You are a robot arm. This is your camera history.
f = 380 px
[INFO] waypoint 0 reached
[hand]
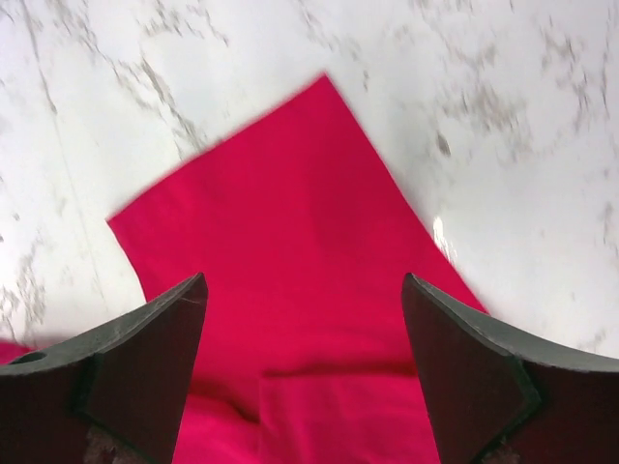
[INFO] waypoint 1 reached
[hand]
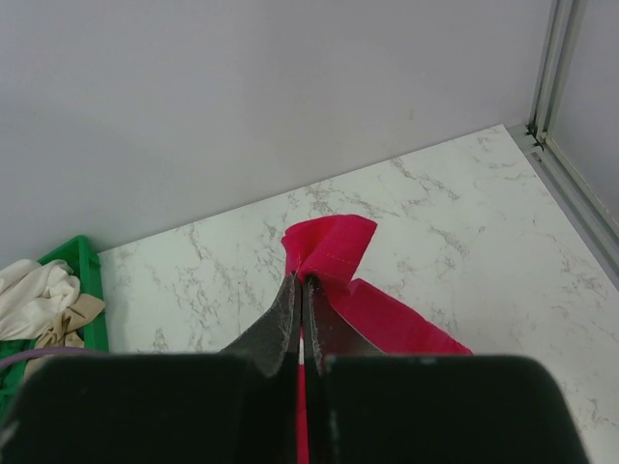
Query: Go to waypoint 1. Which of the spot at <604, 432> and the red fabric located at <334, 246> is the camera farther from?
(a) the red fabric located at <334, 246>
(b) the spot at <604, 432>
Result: b
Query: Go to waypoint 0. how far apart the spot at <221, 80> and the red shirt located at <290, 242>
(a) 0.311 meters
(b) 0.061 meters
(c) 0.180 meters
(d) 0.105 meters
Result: d
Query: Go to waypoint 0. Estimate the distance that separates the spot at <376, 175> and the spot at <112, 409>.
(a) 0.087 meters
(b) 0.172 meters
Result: b
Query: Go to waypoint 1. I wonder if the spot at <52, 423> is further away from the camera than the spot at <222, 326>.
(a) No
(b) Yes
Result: a
